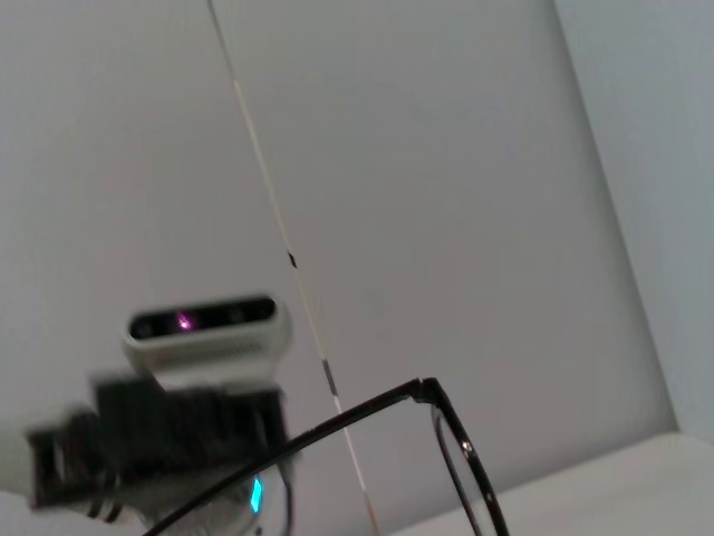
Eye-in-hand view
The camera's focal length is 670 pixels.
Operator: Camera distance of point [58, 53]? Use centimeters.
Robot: 70.2
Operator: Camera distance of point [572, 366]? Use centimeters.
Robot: 83.6
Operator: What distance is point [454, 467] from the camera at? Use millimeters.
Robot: 813
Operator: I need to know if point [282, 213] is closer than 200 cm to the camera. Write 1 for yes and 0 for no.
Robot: 1
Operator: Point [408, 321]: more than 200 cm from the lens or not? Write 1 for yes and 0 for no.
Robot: 0
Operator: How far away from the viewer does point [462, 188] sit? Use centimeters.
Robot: 80.3
